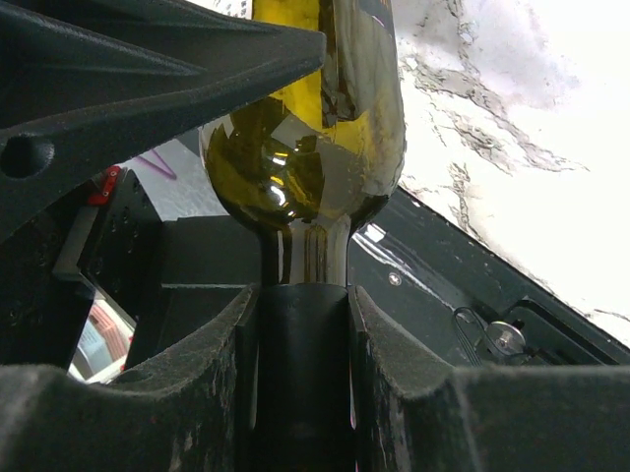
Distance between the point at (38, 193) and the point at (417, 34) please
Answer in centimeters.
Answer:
23.3
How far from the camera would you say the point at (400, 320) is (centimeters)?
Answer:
37.8
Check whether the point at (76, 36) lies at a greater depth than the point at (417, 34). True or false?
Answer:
False
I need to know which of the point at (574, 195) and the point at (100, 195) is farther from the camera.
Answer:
point at (574, 195)
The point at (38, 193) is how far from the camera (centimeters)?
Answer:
8.4
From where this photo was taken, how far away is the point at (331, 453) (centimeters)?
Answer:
10.9
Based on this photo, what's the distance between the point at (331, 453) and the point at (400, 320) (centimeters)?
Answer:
27.9
